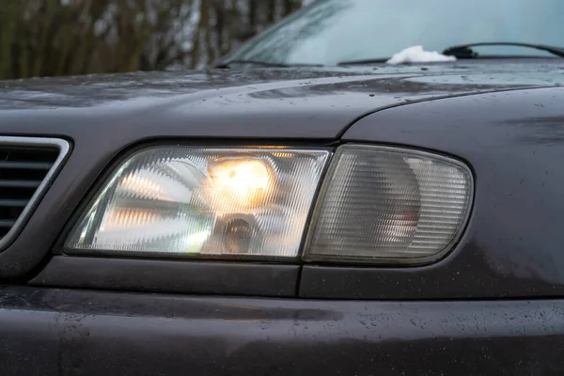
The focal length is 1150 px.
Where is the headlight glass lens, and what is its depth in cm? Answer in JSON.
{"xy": [203, 203], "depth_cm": 176.8}
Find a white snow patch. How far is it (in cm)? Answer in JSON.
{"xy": [418, 56], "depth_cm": 267.9}
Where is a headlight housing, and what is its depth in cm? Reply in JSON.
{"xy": [279, 206], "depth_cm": 175.0}
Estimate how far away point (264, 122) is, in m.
1.759
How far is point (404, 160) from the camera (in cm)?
172.8
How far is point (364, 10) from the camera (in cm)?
311.0
